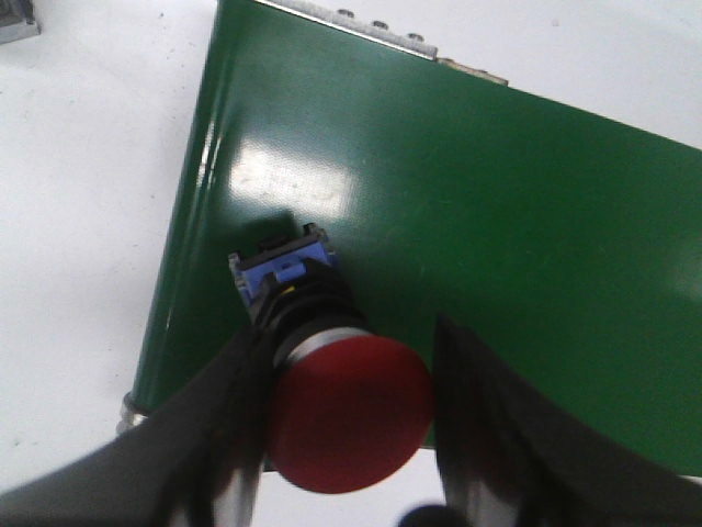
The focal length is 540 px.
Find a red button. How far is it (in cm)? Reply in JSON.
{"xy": [352, 408], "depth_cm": 11.5}
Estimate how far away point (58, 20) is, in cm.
23.1
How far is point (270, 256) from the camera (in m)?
0.157
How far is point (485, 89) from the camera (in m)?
0.211
